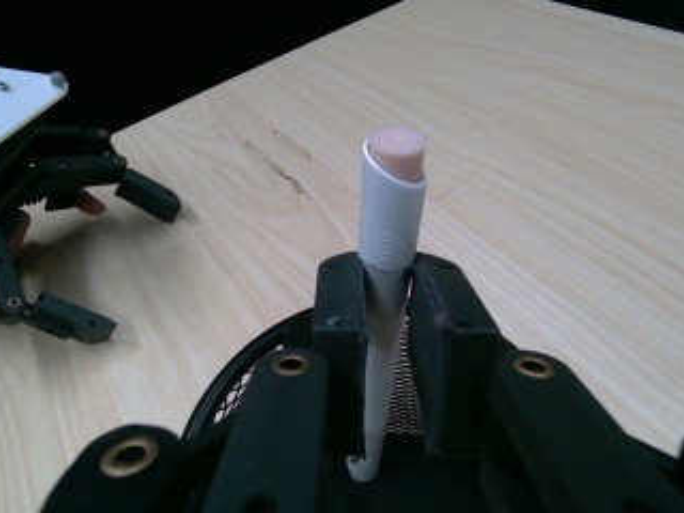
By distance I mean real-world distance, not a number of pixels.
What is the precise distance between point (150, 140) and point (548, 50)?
35.2cm

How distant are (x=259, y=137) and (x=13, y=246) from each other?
18.8 cm

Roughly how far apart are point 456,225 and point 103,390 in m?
0.22

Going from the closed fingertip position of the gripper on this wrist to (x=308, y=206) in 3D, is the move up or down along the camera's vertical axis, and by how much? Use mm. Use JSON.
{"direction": "up", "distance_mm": 40}

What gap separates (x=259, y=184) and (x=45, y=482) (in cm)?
21.3

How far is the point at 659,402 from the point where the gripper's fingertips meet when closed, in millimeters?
158

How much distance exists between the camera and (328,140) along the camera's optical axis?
0.36m

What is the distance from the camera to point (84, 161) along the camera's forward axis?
0.28m

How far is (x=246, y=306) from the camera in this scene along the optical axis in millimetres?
264

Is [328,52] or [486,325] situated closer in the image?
[486,325]

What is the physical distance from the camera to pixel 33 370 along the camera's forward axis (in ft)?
0.84

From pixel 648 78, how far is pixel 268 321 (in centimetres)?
33.4

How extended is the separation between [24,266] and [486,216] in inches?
12.20

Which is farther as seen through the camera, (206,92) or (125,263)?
(206,92)

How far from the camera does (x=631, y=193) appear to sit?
0.900ft

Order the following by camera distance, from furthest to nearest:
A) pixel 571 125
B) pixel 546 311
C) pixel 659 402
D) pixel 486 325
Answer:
pixel 571 125
pixel 546 311
pixel 659 402
pixel 486 325

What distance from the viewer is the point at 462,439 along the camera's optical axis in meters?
0.08

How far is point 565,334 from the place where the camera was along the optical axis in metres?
0.22

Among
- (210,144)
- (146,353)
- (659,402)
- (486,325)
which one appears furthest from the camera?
(210,144)

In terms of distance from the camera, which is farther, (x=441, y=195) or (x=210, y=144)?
(x=210, y=144)

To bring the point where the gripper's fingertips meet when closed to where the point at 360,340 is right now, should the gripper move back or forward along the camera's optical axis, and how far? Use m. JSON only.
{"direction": "back", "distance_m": 0.038}

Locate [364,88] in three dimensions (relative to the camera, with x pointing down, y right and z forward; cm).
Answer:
(-14.6, 1.9, 40.3)

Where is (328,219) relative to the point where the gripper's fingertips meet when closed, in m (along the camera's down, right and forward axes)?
(-0.031, -0.017, 0.188)

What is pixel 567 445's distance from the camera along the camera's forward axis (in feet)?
0.18

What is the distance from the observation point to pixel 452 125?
34.7cm

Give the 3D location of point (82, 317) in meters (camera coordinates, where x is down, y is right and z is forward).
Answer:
(0.032, -0.135, 0.240)

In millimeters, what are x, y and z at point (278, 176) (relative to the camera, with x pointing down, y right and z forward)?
(-59, -46, 339)
